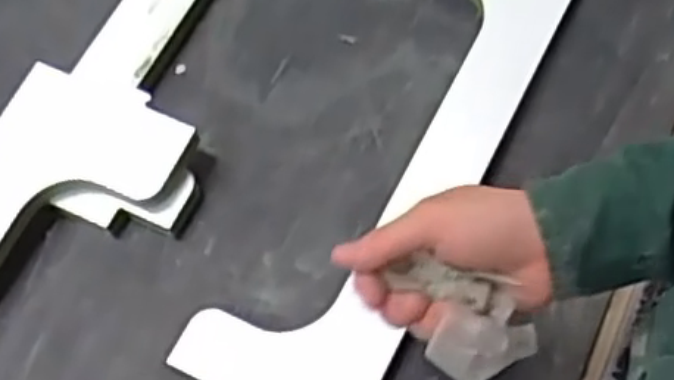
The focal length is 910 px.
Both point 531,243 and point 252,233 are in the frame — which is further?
point 252,233

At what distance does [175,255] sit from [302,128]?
5.09 inches

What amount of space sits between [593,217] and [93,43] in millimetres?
426

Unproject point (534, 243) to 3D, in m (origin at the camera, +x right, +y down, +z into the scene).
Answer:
(0.097, 0.026, 0.439)

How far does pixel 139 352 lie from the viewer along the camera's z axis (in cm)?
61.7

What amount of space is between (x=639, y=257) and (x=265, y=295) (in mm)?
277

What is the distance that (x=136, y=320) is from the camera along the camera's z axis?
24.73 inches

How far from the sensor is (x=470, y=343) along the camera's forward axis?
1.484 feet

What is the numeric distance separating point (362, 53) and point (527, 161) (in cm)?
15.2

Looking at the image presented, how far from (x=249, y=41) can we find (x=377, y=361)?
0.281 m

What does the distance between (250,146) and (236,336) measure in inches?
5.84

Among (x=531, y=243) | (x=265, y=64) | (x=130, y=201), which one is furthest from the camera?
(x=265, y=64)

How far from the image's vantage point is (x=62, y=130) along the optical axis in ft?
2.131

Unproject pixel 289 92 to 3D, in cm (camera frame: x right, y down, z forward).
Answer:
(-3.6, -7.4, 69.1)

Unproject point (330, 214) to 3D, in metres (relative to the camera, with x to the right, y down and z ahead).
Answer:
(-0.004, 0.017, 0.644)

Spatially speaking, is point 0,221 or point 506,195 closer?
point 506,195

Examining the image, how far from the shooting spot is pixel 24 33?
2.350 feet

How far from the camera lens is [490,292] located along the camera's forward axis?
460mm

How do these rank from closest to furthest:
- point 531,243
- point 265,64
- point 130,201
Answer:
point 531,243 → point 130,201 → point 265,64

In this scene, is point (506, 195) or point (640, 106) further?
point (640, 106)

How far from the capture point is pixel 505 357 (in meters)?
0.449

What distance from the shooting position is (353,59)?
69.8 cm

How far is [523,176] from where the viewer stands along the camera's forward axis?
0.657 meters
